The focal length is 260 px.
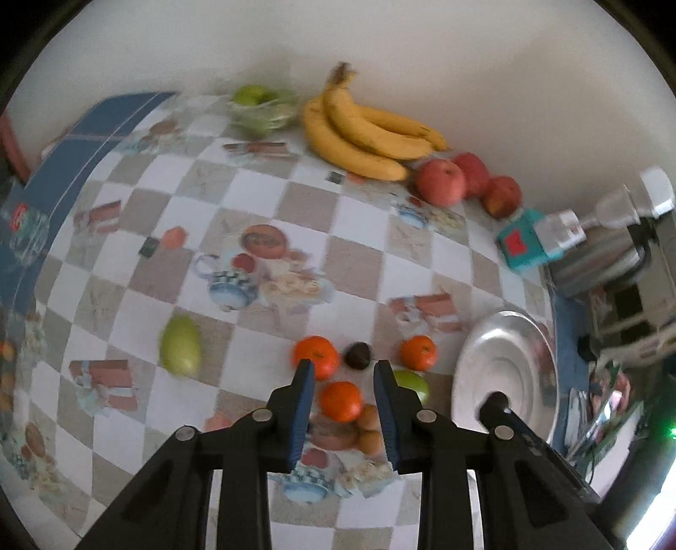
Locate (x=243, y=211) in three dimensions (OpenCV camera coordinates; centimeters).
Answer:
(-11.3, -9.8, 27.0)

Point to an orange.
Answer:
[341, 401]

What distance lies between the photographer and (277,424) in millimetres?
78

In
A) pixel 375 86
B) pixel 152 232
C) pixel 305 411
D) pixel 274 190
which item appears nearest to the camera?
pixel 305 411

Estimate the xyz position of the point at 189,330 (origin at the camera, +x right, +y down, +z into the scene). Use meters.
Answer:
(-0.138, 0.029, 0.203)

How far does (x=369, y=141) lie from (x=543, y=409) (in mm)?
467

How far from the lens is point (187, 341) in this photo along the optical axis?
195mm

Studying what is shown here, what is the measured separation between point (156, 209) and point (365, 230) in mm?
261

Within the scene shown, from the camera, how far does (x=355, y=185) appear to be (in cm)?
32.5

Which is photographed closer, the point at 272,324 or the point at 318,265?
the point at 272,324

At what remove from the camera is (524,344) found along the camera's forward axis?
1.049ft

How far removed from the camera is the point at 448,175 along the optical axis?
1.028 feet

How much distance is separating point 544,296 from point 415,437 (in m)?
0.475

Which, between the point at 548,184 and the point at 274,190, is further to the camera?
the point at 548,184

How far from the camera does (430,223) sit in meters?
0.342

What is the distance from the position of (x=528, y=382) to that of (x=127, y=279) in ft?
1.803

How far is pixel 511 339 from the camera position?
31.8cm

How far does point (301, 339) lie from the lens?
246 mm
